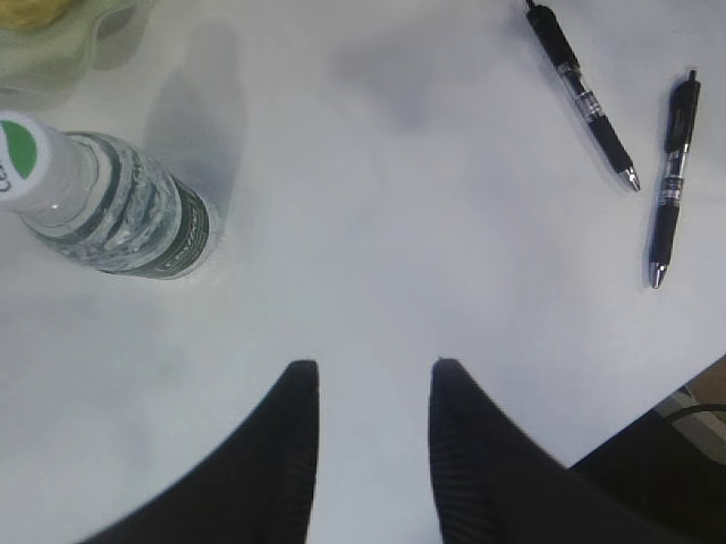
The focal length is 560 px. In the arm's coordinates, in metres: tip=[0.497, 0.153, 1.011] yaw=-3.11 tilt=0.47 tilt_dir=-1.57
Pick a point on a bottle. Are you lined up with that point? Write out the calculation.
Bottle: pixel (96, 198)
Where the gripper would land: (363, 339)
Gap right in the picture ≈ -0.109 m
Gap up in the picture ≈ 0.063 m
Picture right, in the arm's axes = (cos(yaw), sin(yaw)) = (cos(-3.11), sin(-3.11)) = (-1.000, -0.032)
Picture up, in the arm's axes = (-sin(yaw), cos(yaw)) = (0.032, -1.000)
Move = gap right × picture right + gap up × picture up = -0.109 × (-1.000, -0.032) + 0.063 × (0.032, -1.000) = (0.111, -0.060) m
Target = tip + move = (0.497, 0.153) + (0.111, -0.060) = (0.608, 0.093) m
Distance to move = √(0.111² + (-0.060)²) = 0.126 m
Lined up (within 0.02 m)? 0.126 ≥ 0.02, so no
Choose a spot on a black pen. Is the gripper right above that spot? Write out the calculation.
Black pen: pixel (684, 99)
Where the gripper would land: (363, 339)
Gap right in the picture ≈ 0.210 m
Gap up in the picture ≈ 0.158 m
Picture right, in the arm's axes = (cos(yaw), sin(yaw)) = (cos(-3.11), sin(-3.11)) = (-1.000, -0.032)
Picture up, in the arm's axes = (-sin(yaw), cos(yaw)) = (0.032, -1.000)
Move = gap right × picture right + gap up × picture up = 0.210 × (-1.000, -0.032) + 0.158 × (0.032, -1.000) = (-0.205, -0.165) m
Target = tip + move = (0.497, 0.153) + (-0.205, -0.165) = (0.292, -0.012) m
Distance to move = √((-0.205)² + (-0.165)²) = 0.263 m
Lined up (within 0.02 m)? 0.263 ≥ 0.02, so no
